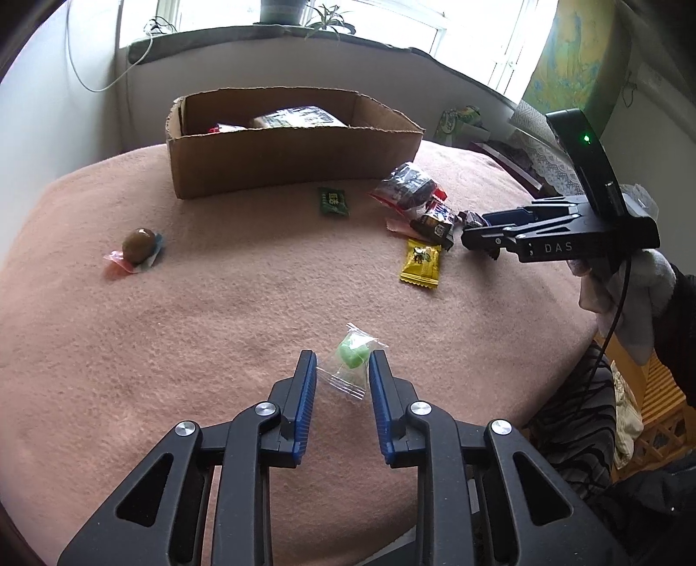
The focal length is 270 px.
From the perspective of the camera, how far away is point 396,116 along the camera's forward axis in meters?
0.28

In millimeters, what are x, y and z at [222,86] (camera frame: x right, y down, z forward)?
(-324, -547, 509)

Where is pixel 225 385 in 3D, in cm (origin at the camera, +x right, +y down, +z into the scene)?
(-5.9, 4.7, 11.8)

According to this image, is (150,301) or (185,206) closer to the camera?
(150,301)

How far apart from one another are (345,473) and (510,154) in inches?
53.26

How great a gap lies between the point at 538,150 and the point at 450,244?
129.3 centimetres

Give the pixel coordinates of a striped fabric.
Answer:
[578, 418]

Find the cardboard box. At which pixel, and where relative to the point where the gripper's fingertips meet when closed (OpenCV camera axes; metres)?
(286,157), offset (-0.049, -0.149, 0.077)

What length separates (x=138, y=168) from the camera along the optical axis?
0.719 ft

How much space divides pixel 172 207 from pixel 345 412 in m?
0.21

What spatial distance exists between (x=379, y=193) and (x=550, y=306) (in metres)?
0.21

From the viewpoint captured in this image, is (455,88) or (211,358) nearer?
(211,358)

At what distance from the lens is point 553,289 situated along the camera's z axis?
0.23 m

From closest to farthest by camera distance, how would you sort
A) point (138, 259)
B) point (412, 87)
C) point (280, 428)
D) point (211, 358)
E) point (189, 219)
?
point (280, 428) → point (211, 358) → point (138, 259) → point (189, 219) → point (412, 87)

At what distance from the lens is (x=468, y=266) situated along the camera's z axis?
21.5 cm

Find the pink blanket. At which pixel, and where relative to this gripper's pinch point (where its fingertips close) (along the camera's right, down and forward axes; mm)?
[217, 330], offset (-69, -13, 4)

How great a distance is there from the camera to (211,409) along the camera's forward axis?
0.11 meters

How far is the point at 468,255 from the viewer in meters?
0.23

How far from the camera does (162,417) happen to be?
3.83 inches

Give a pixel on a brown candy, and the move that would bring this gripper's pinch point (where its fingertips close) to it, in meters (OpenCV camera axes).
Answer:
(138, 245), offset (-0.143, -0.066, 0.014)

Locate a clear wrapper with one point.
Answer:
[353, 354]

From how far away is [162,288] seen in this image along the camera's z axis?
0.464 feet
